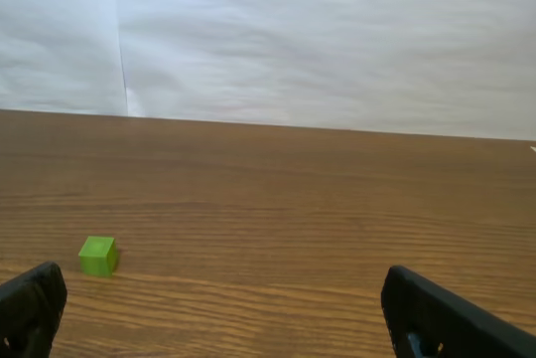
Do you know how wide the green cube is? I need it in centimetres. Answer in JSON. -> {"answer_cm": 3.8}
